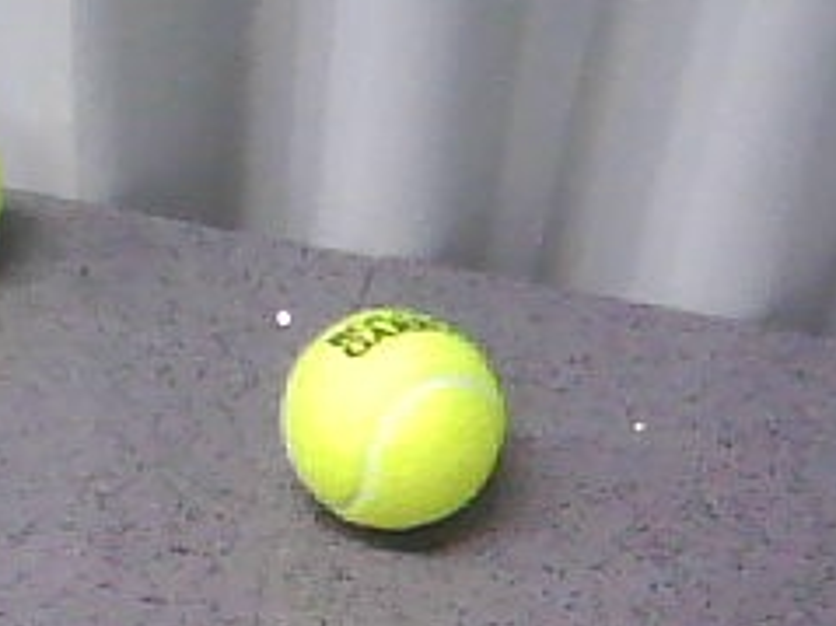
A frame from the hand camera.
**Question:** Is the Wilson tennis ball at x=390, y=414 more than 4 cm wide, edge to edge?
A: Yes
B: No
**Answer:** A

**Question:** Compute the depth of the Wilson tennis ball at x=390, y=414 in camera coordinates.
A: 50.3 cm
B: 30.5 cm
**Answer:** A

